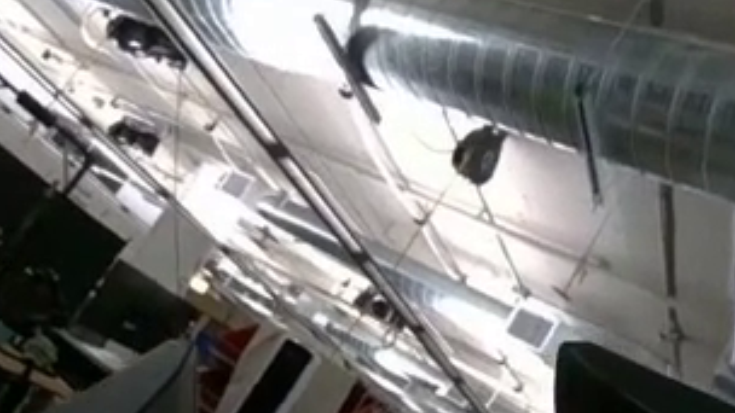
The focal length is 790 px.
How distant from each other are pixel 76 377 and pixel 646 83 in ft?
9.43

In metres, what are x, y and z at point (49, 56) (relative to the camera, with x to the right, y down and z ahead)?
(-2.086, -0.980, 5.042)

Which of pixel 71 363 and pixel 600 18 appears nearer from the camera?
pixel 600 18

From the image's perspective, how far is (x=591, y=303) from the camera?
192.08 inches

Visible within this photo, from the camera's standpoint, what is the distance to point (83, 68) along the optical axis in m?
5.11

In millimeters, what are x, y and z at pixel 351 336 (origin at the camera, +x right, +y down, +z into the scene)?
(-116, 903, 5371)

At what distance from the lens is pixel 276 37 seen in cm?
350.1

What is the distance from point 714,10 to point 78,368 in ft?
10.43

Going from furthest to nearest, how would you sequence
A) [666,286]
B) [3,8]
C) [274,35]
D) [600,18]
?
[3,8], [666,286], [274,35], [600,18]

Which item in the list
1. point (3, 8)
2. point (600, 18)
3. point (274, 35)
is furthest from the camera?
point (3, 8)

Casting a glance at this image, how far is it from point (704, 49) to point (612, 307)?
8.166 ft

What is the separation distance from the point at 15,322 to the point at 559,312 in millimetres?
3336

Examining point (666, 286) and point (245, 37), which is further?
point (666, 286)

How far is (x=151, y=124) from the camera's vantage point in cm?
513.8

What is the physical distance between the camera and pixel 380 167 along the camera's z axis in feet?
15.62

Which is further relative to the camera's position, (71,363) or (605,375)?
(71,363)

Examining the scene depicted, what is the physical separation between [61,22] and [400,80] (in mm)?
2816

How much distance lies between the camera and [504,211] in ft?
14.80

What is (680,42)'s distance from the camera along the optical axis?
2602mm

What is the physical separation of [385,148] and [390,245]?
3.982 feet

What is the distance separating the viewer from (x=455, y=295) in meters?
5.28

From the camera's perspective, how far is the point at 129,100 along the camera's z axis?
16.838 ft

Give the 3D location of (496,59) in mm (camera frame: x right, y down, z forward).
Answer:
(457, -524, 2864)
